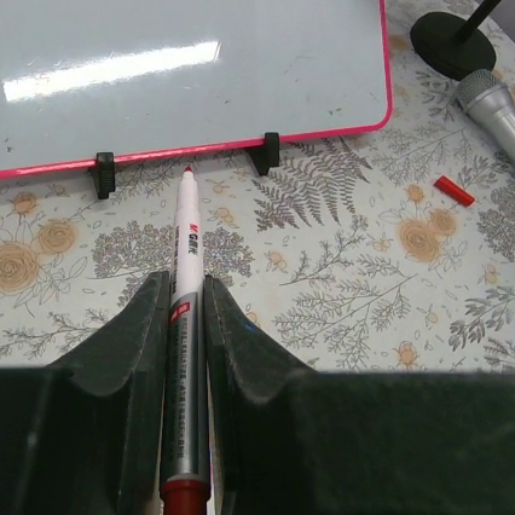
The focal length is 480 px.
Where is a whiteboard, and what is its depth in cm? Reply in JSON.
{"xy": [63, 50], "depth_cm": 35.7}
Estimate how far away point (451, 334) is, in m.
0.410
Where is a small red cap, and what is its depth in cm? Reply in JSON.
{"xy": [445, 185], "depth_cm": 48.4}
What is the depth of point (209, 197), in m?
0.419
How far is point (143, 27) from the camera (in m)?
0.379
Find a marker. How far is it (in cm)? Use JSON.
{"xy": [184, 467], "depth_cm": 9.0}
